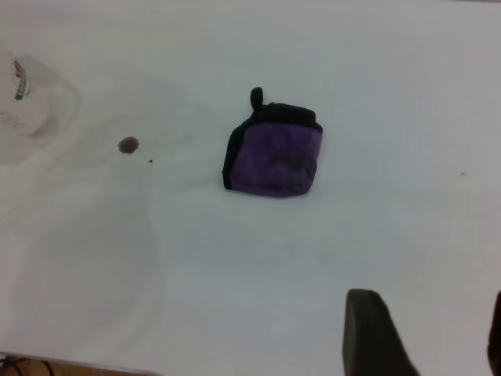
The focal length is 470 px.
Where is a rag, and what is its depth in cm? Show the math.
Position in the image: (274, 153)
Endpoints: (230, 135), (318, 154)
Span in pixels = sqrt((318 - 230)^2 + (154 - 135)^2) = 90 px
Physical span ≈ 10.8 cm
Distance = focal length * physical span / span in pixels = 470 * 10.8 / 90 = 56.4 cm
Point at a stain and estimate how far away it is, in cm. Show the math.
Position in the image: (127, 144)
Endpoints: (121, 152), (135, 138)
Span in pixels = sqrt((135 - 121)^2 + (152 - 138)^2) = 20 px
Physical span ≈ 2.5 cm
Distance = focal length * physical span / span in pixels = 470 * 2.5 / 20 = 58.8 cm
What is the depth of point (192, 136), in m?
0.593
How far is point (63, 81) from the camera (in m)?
0.659
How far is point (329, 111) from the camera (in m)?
0.600
